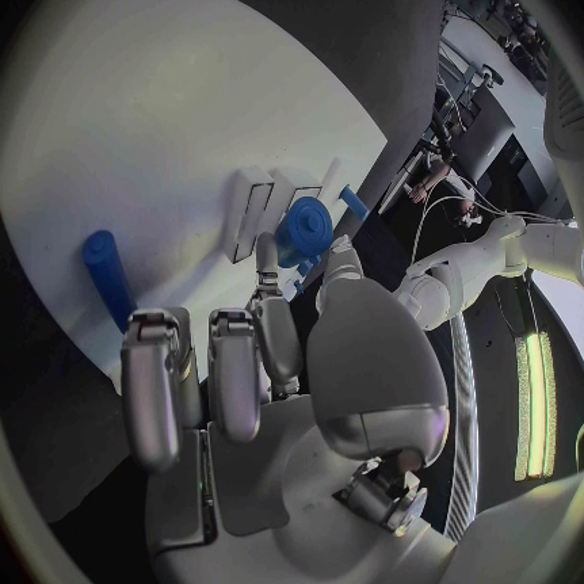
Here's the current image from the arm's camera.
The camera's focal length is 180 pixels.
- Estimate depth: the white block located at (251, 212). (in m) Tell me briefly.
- The depth of the white block located at (251, 212) is 0.11 m.
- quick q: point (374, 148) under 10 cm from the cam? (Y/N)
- N
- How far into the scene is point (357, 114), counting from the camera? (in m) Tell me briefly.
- The z-distance from the camera to point (357, 114) is 0.13 m.
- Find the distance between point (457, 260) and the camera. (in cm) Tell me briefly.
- Looking through the camera, point (457, 260) is about 26 cm away.
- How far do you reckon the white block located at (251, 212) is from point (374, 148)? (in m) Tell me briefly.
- From the white block located at (251, 212) to point (374, 148) it is 0.23 m.
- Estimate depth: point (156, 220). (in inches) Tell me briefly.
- The estimated depth of point (156, 220) from the camera is 3 in.
